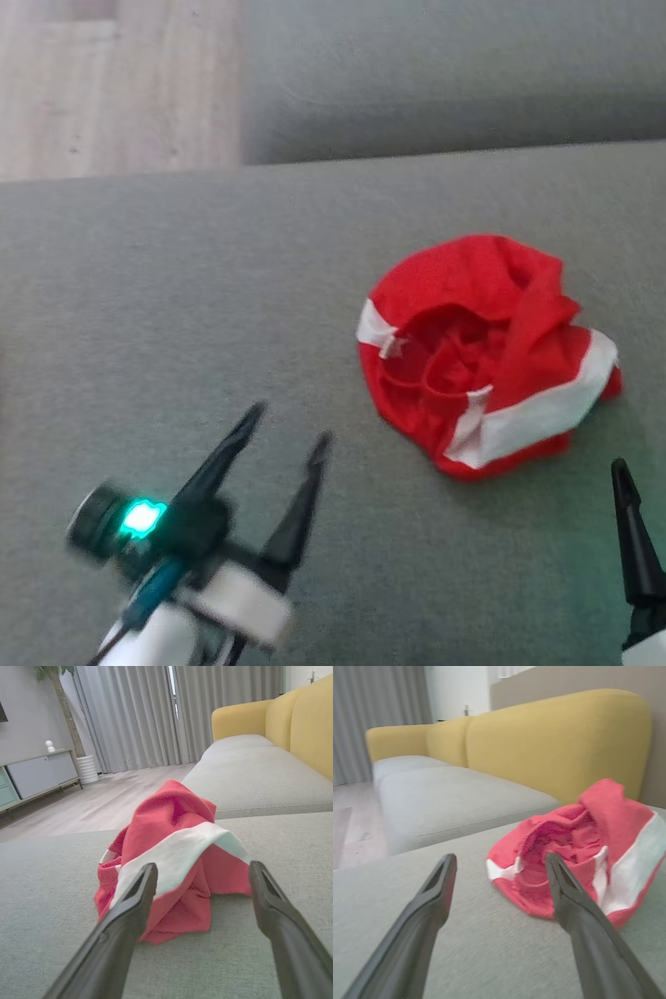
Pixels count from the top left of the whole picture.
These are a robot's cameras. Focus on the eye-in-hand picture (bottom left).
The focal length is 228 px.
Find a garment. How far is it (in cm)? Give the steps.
Pixel: (176, 818)
Edges: (126, 826), (209, 926)
Apparent size = √((209 − 126)² + (926 − 826)²) = 130 px
Physical size ≈ 11.4 cm
Depth = focal length × physical size ÷ apparent size = 228 × 11.4 ÷ 130 = 20.0 cm
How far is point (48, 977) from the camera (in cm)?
19.9
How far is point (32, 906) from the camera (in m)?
0.283
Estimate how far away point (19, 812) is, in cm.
235.7
